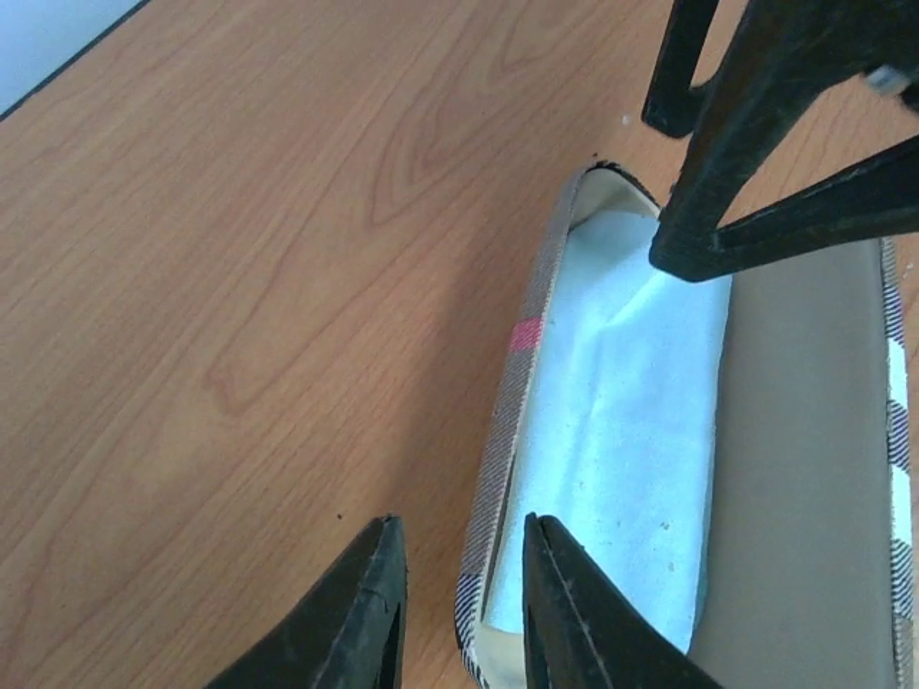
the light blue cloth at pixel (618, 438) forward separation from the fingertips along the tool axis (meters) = 0.073
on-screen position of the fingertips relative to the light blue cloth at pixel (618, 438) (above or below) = below
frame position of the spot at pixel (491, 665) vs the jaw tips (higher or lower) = lower
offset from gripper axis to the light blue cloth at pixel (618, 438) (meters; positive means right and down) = [0.048, 0.026]
